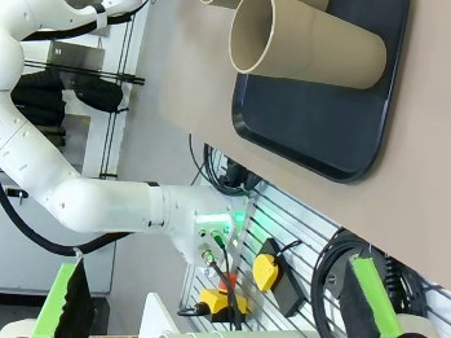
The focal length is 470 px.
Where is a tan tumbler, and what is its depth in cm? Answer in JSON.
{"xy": [283, 38], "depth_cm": 41.2}
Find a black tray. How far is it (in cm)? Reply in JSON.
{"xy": [326, 128], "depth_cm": 57.1}
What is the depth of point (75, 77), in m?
3.99
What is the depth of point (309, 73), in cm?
45.5
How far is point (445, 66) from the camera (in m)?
0.41
